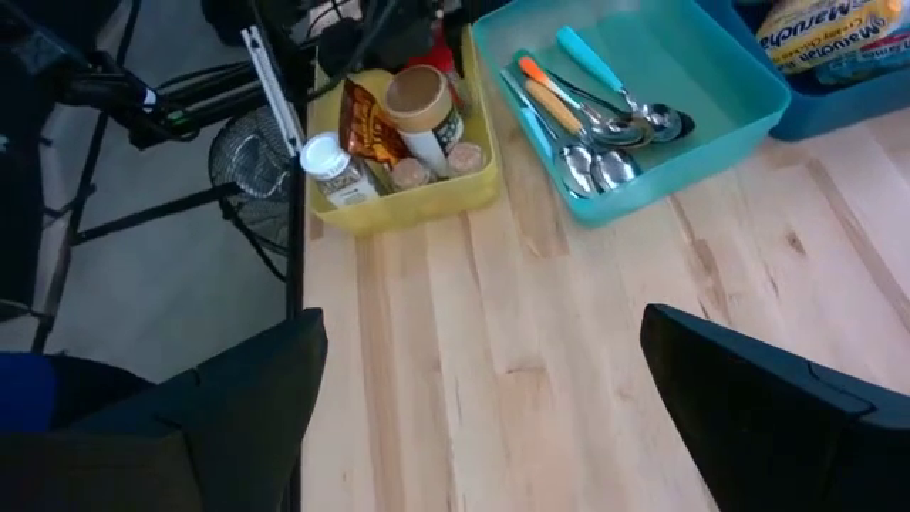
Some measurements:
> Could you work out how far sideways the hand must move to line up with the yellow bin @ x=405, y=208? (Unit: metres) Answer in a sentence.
The lateral move that lines the hand up with the yellow bin @ x=405, y=208 is 0.054 metres to the left.
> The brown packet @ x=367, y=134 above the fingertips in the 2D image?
Yep.
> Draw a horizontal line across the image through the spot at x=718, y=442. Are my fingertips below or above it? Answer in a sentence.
The fingertips appear above the spot at x=718, y=442 in the image.
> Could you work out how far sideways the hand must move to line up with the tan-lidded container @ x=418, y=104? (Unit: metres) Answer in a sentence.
The lateral move that lines the hand up with the tan-lidded container @ x=418, y=104 is 0.039 metres to the left.
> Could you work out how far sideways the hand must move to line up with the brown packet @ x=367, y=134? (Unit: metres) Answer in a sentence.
The lateral move that lines the hand up with the brown packet @ x=367, y=134 is 0.089 metres to the left.
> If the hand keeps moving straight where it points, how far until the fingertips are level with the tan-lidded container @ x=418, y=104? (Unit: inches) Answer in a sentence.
The axial distance from the jaws to the tan-lidded container @ x=418, y=104 is 13.2 inches.
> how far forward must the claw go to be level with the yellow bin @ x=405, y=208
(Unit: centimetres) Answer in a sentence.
To be level with the yellow bin @ x=405, y=208, the gripper must still advance 33.8 centimetres.
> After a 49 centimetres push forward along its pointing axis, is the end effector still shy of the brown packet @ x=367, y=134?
nope
